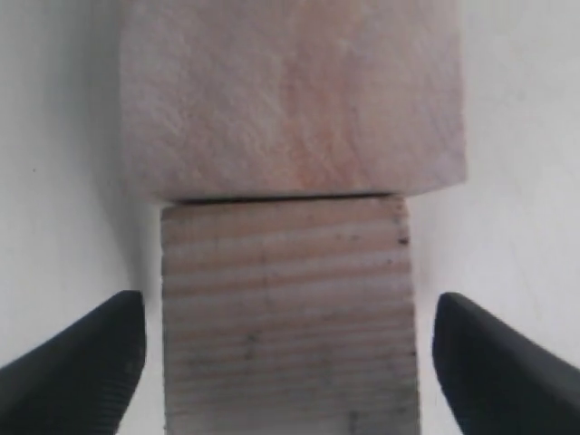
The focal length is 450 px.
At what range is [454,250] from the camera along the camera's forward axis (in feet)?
0.454

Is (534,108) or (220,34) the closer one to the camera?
(220,34)

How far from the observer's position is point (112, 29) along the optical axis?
141 mm

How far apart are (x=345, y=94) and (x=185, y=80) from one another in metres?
0.030

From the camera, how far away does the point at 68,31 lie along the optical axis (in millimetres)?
142

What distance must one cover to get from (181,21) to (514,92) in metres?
0.109

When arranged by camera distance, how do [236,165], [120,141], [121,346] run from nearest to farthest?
1. [236,165]
2. [121,346]
3. [120,141]

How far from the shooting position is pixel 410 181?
0.083 meters

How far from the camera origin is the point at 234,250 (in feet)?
0.287

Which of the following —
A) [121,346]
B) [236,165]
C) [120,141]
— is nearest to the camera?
[236,165]

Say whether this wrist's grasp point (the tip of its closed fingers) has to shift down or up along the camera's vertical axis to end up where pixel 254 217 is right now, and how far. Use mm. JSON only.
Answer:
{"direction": "up", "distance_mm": 28}

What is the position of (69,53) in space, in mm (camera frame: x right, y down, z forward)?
(-69, -46, 141)

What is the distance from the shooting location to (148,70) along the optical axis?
8.3 centimetres

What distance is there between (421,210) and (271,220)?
6.8 centimetres

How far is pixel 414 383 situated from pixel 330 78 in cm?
6.1

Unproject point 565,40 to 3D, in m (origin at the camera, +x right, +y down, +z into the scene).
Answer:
(0.089, -0.051, 0.145)

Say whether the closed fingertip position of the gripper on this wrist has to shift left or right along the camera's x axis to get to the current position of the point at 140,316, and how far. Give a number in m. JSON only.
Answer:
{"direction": "left", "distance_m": 0.037}

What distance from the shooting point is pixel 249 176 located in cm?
8.1

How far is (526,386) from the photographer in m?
0.079

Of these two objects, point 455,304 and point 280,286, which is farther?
point 455,304

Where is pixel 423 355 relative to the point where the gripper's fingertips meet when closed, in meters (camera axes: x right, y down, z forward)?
(0.041, 0.015, 0.016)

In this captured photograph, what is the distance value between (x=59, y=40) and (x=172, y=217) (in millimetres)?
91

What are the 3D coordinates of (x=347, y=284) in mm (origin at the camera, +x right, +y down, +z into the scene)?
(12, 17, 88)

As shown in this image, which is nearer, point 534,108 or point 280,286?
point 280,286

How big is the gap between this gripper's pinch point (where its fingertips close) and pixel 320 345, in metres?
0.034

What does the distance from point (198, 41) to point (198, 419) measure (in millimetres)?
71

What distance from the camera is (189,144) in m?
0.081
